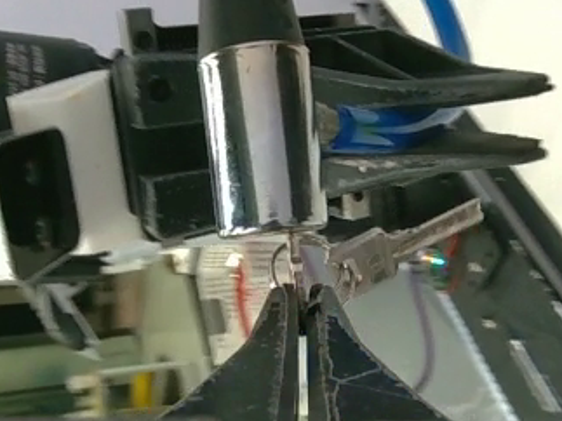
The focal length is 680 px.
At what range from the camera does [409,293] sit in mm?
749

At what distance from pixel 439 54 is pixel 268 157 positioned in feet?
0.364

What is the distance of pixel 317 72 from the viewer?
20.2cm

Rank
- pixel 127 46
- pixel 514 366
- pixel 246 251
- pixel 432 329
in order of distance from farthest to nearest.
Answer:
pixel 246 251 > pixel 432 329 > pixel 514 366 > pixel 127 46

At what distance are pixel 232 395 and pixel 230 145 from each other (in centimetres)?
6.5

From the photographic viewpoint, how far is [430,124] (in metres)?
0.199

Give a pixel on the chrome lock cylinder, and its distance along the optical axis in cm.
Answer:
(260, 133), 13.8 cm

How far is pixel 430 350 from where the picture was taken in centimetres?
71.5

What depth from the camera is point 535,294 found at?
56.2 centimetres

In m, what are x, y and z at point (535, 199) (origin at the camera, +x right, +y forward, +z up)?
(0.215, 0.564, 0.009)

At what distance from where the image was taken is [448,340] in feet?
2.241

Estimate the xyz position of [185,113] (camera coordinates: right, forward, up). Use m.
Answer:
(-0.028, 0.206, 0.029)

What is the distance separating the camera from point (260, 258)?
102.4 cm

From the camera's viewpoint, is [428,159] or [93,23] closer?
[428,159]

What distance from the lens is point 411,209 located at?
635mm

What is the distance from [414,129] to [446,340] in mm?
529

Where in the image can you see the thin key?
(298, 263)

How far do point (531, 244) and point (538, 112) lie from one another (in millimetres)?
112

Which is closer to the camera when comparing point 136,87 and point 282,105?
point 282,105
